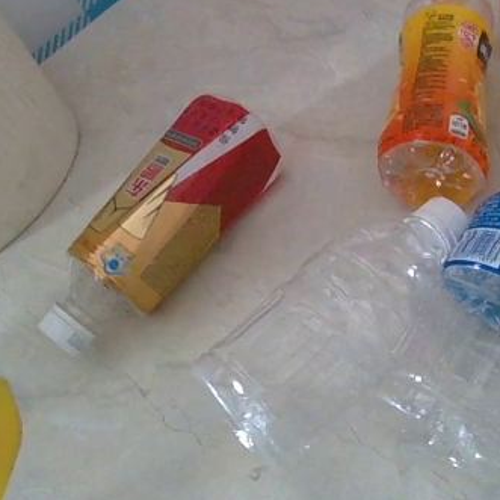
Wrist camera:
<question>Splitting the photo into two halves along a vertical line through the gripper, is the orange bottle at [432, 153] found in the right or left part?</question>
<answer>right</answer>
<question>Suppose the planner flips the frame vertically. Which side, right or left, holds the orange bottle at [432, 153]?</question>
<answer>right</answer>
